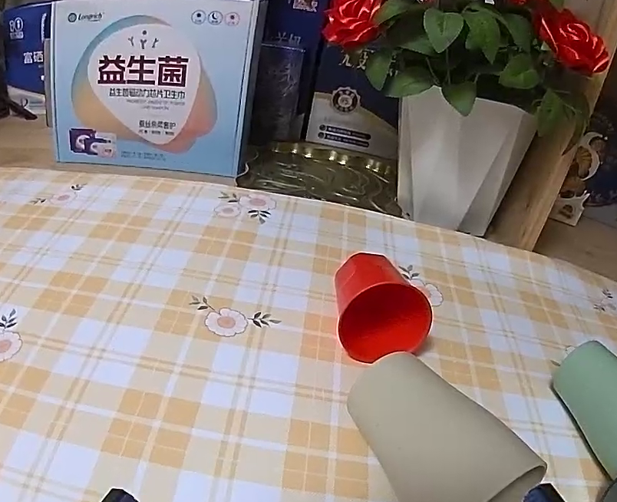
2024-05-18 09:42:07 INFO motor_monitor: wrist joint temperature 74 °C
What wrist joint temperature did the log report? The log reported a wrist joint temperature of 74 °C.
depth check: the spot at pixel column 111, row 231 vs the rose pot near column 462, row 159, which is farther
Reply in plain English. Seen from the camera, of the spot at pixel column 111, row 231 and the rose pot near column 462, row 159 the further one is the rose pot near column 462, row 159.
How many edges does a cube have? A cube has 12 edges.
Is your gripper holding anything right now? No, my gripper doesn't appear to be holding anything.
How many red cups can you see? Just one
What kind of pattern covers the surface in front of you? A checked pattern with flowers
From the camera, how far is the beige cup near column 447, row 450? No need to be exact. Reply in plain English. Relative to the camera, the beige cup near column 447, row 450 sits at a depth of 0.20 metres.
Depth reading at the spot at pixel column 256, row 268? No need to be exact. Reply in plain English. Along the camera's viewing axis, the spot at pixel column 256, row 268 is 0.40 metres out.
